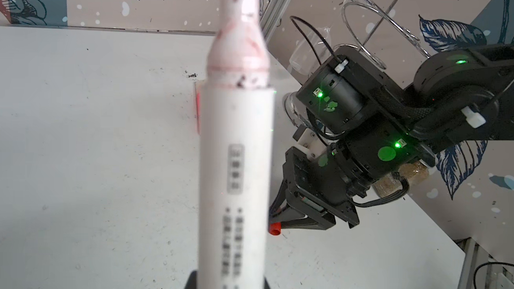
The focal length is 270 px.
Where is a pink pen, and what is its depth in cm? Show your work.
Position in the image: (235, 92)
Edges: (200, 152), (271, 153)
Span in the image = sqrt((271 - 200)^2 + (153 - 152)^2) = 71 px
Actual span ≈ 1.4 cm
Depth = focal length * actual span / span in the image = 270 * 1.4 / 71 = 5.3 cm
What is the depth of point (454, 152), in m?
0.573
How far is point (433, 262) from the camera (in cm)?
48.0
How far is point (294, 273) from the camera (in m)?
0.347
